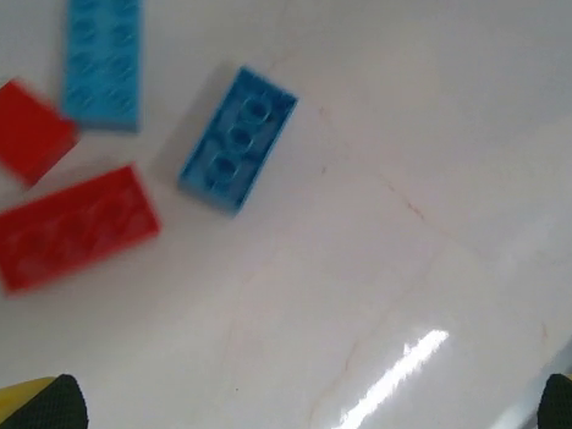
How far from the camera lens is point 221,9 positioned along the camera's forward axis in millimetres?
259

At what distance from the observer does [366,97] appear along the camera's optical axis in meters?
0.27

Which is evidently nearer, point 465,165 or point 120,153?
point 120,153

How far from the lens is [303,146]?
25.7cm

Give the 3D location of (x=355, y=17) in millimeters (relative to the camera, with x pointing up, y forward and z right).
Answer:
(115, 280, 40)

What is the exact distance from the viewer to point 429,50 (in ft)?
0.95

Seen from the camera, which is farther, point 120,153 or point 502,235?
point 502,235

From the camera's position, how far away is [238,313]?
0.23m

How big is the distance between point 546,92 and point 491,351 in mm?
173

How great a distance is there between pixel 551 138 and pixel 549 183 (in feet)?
0.10

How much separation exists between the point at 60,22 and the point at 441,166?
214 mm

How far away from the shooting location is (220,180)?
0.22 m

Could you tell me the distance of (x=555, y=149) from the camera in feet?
0.99

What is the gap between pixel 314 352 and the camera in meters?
0.24

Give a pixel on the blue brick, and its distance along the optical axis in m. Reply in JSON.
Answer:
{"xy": [237, 137], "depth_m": 0.230}

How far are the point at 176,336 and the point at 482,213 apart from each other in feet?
0.61

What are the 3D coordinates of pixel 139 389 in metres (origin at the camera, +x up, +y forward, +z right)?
(-0.078, 0.214, -0.065)

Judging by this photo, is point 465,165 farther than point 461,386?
Yes

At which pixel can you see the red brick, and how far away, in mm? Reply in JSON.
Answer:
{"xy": [67, 226], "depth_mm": 201}
